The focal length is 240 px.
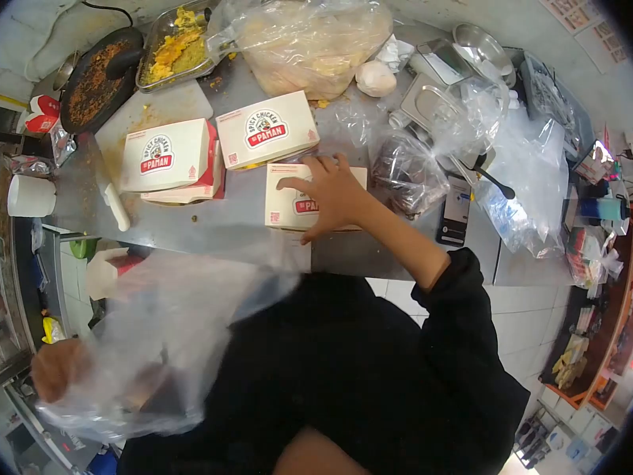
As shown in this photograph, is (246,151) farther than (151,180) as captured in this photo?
Yes

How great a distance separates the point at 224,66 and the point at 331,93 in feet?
0.864

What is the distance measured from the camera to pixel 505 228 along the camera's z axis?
0.474 m

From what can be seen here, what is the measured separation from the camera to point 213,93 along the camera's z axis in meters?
0.436

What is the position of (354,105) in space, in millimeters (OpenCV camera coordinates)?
(82, -276, 453)

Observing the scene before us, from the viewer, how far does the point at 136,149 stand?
319mm

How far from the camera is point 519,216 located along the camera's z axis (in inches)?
17.79

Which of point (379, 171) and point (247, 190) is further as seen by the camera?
point (247, 190)

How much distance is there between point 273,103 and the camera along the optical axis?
15.15 inches

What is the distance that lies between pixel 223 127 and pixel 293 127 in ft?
0.422

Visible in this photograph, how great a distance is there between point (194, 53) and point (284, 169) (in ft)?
1.352

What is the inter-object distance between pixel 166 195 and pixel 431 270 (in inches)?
18.38

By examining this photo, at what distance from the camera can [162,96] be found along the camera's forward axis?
0.423 m

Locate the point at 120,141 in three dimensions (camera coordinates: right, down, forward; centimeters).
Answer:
(-48.7, -24.2, 42.4)

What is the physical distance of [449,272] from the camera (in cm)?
29.0

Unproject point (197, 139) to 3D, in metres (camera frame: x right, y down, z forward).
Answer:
(-0.186, -0.154, 0.328)

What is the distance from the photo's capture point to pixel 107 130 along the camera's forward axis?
421 mm

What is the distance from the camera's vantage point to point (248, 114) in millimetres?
388

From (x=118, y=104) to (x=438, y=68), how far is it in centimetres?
79.9

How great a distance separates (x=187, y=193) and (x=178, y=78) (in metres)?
0.279
